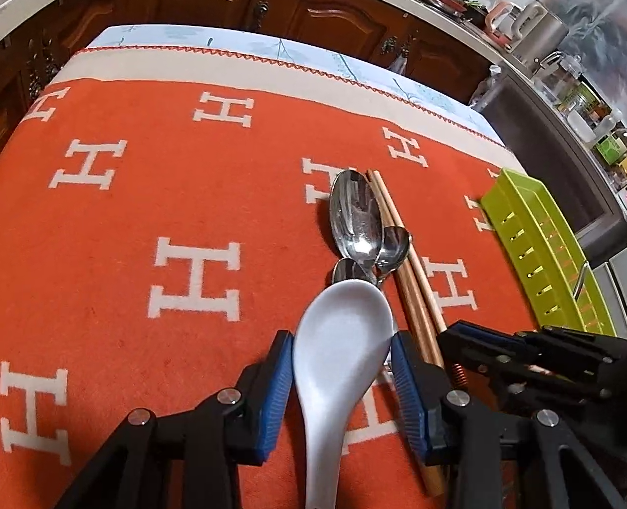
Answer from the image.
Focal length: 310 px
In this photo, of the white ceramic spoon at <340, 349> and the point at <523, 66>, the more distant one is the point at <523, 66>.
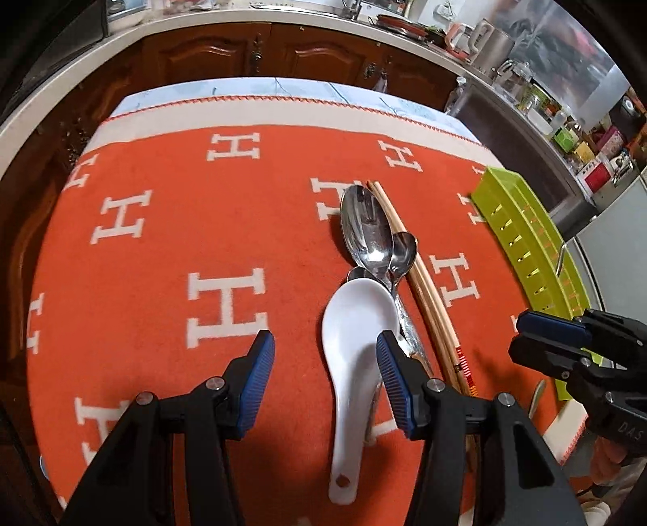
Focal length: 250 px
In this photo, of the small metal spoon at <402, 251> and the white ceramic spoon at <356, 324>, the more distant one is the small metal spoon.
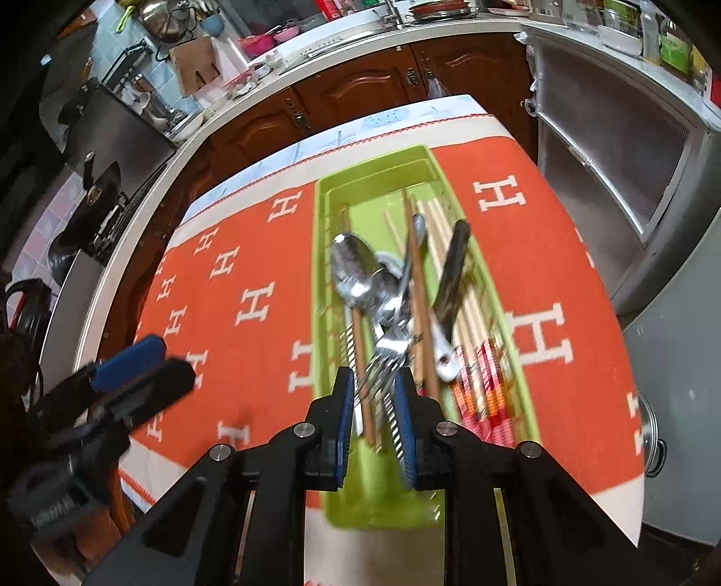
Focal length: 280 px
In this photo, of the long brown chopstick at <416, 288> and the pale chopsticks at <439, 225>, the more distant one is the pale chopsticks.
